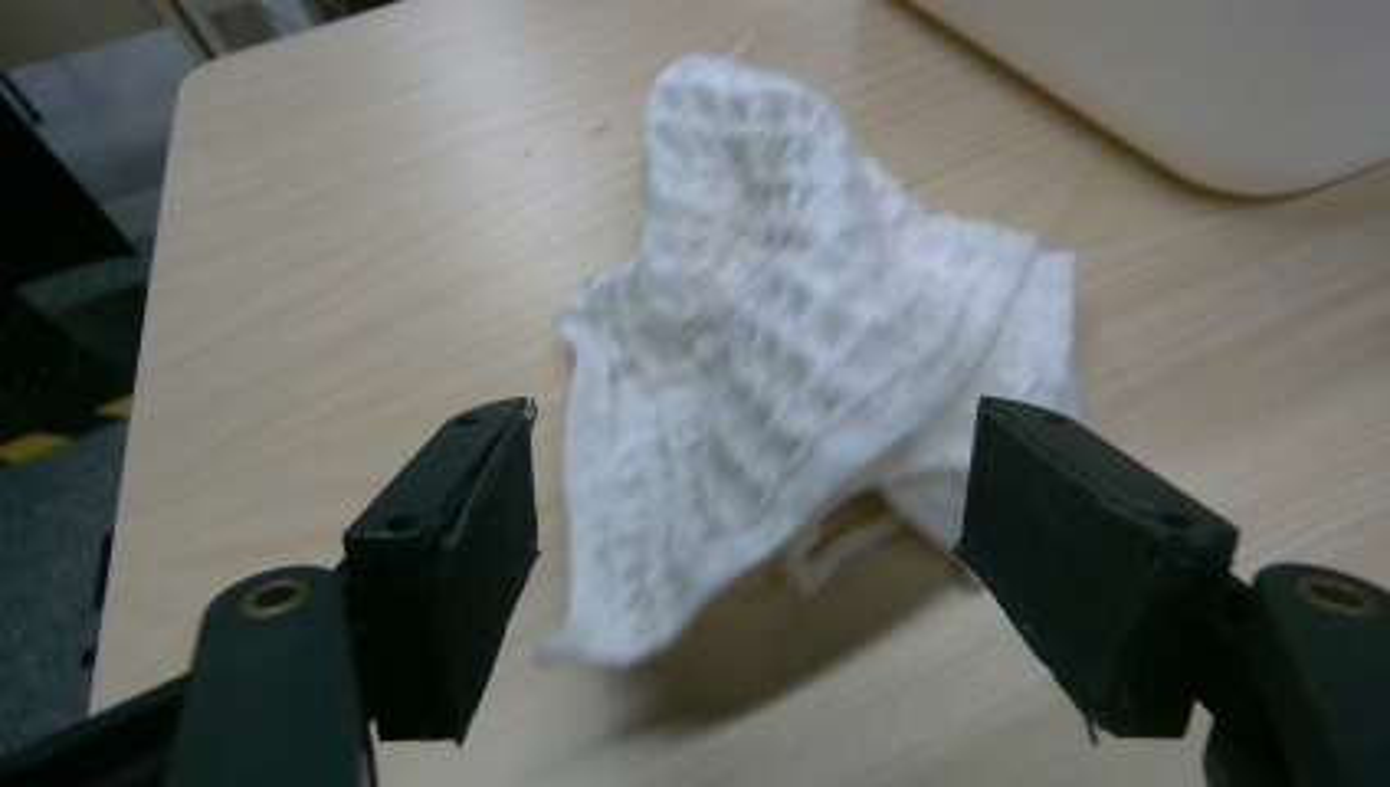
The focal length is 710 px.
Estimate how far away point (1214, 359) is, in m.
0.191
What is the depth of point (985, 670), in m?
0.152
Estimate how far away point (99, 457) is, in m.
1.126
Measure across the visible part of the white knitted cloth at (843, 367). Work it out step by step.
Physical span ≈ 13.2 cm
Endpoints: (580, 357), (1071, 377)
Span in pixels = √((1071 − 580)² + (377 − 357)²) = 491 px
